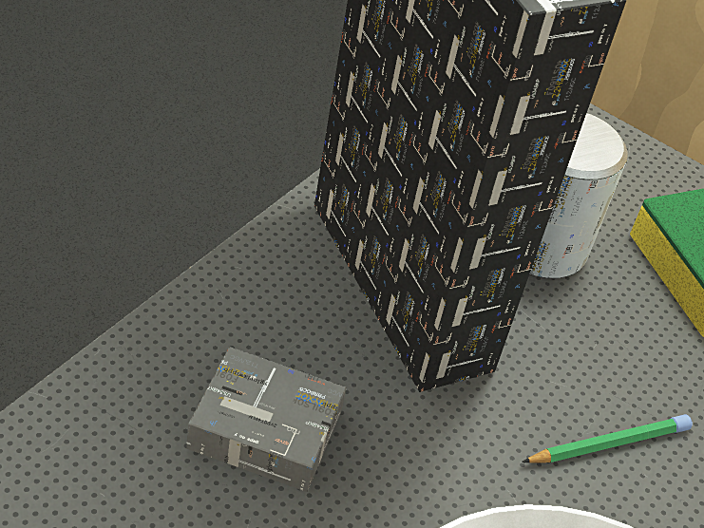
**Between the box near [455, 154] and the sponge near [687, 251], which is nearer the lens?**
box

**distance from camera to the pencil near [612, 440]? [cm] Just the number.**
83.2

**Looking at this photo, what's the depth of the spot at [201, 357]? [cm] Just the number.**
84.5

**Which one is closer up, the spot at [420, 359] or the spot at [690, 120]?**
spot at [420, 359]

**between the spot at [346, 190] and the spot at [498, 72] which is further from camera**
spot at [346, 190]

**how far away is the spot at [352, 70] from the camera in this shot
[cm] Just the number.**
84.3

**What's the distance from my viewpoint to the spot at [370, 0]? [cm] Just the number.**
79.5

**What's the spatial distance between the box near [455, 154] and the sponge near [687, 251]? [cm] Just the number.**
27.9

